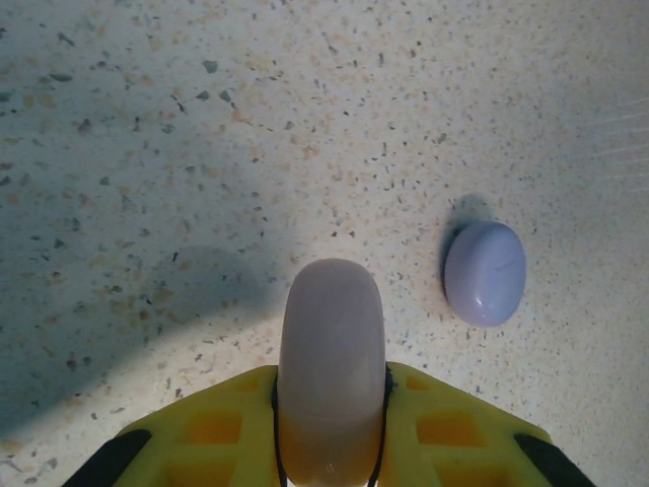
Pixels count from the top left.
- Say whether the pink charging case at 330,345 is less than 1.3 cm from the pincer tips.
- Nope.
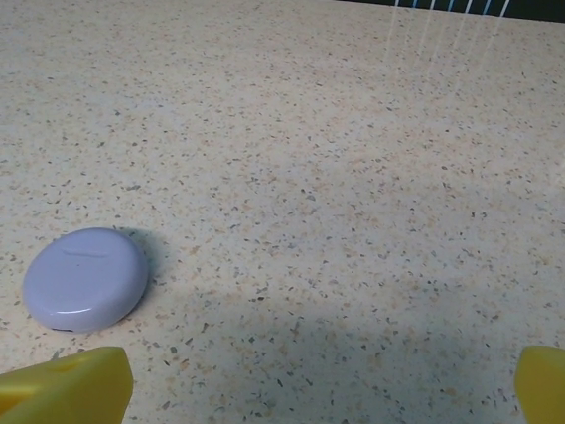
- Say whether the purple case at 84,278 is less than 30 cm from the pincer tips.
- Yep.
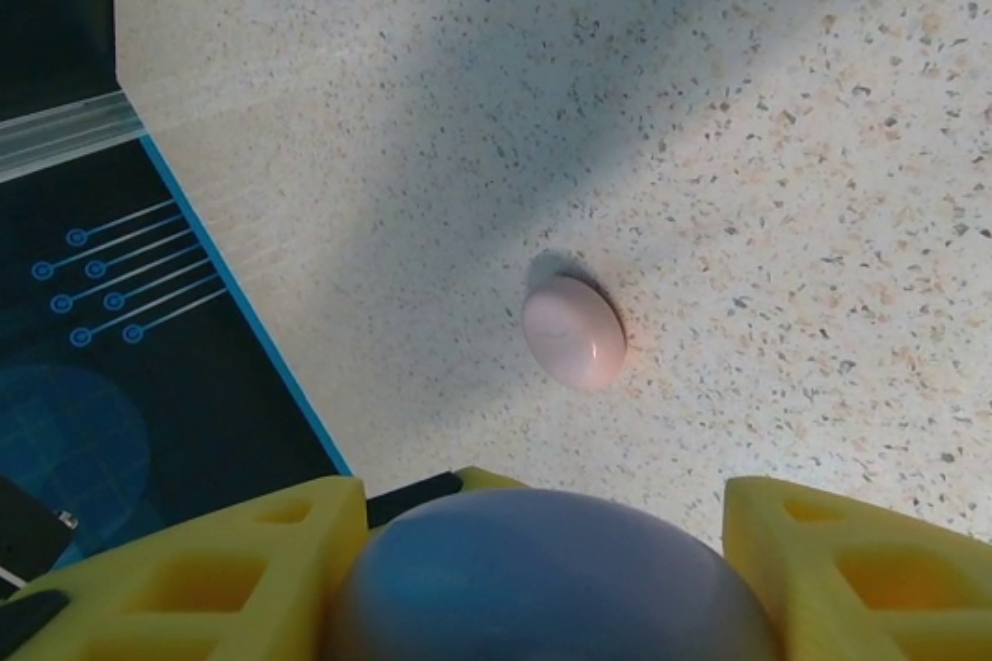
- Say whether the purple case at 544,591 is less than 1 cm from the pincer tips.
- Nope.
